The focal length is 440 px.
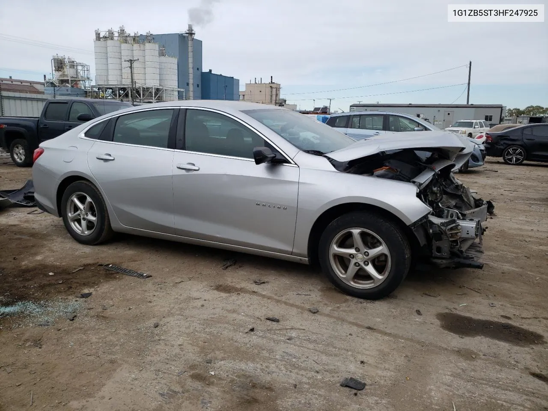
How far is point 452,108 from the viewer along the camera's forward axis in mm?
47438

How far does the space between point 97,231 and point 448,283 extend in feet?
12.5

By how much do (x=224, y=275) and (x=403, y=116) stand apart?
9.64 m

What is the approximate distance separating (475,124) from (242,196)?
93.3 feet

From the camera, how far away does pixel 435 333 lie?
326 cm

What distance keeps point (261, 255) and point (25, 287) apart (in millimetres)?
2183

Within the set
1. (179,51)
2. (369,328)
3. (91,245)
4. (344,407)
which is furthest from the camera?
(179,51)

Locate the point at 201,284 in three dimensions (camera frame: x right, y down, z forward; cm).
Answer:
(-68, 74, 410)

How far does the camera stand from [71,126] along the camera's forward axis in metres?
10.7

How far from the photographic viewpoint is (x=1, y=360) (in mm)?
2850

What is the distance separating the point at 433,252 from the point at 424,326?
2.10 ft

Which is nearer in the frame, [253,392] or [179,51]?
[253,392]

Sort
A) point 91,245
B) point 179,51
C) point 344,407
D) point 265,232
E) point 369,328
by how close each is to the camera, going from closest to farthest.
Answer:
point 344,407 → point 369,328 → point 265,232 → point 91,245 → point 179,51

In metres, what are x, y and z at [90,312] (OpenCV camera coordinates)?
(-1.49, 0.87, 3.54)

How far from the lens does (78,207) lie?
5090mm

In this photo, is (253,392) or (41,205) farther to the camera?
(41,205)

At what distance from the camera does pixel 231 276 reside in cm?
427

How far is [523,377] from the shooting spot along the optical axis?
2717 mm

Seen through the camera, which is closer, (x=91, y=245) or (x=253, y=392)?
(x=253, y=392)

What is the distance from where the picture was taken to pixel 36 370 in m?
2.75

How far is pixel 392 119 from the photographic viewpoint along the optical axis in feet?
40.7

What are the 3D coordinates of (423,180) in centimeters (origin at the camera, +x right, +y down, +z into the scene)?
(130, -22, 378)

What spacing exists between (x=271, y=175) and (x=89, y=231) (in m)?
2.48
